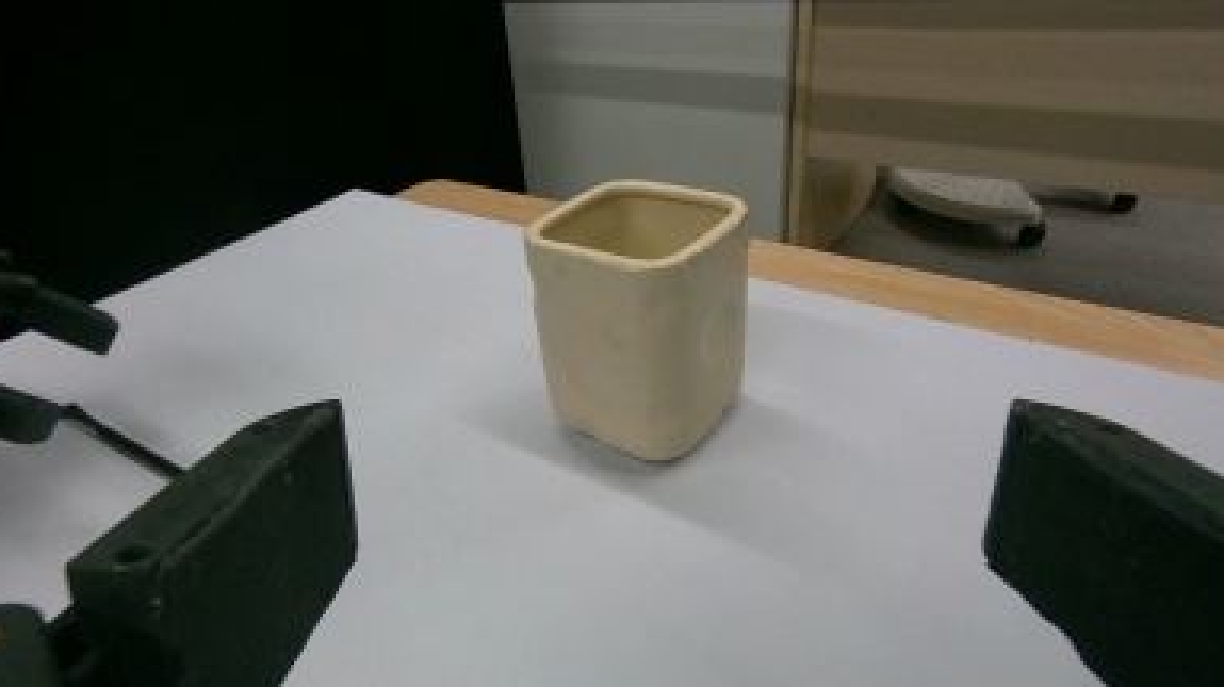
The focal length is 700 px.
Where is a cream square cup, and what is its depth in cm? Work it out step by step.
Pixel: (675, 228)
Edge pixels: (635, 180), (635, 455)
Size in the image = 455 − 180 = 275 px
True size ≈ 13.3 cm
Distance from the camera = focal length × true size / size in the image = 700 × 13.3 / 275 = 33.9 cm
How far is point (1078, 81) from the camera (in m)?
1.165
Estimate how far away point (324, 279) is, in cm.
53.2
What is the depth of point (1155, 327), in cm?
41.4
